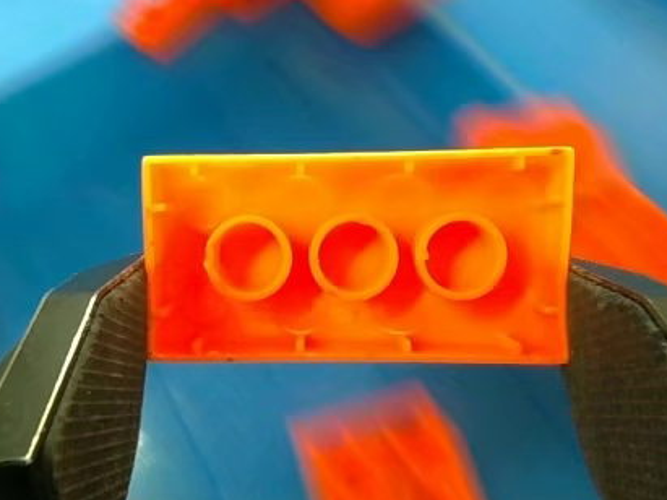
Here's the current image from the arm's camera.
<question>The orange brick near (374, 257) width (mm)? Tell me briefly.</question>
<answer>The true width of the orange brick near (374, 257) is 29 millimeters.</answer>
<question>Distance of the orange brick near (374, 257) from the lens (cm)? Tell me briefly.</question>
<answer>The depth of the orange brick near (374, 257) is 9.2 centimeters.</answer>
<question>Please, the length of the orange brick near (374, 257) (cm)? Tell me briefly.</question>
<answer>Measured along its longest side, the orange brick near (374, 257) is about 6.0 centimeters.</answer>
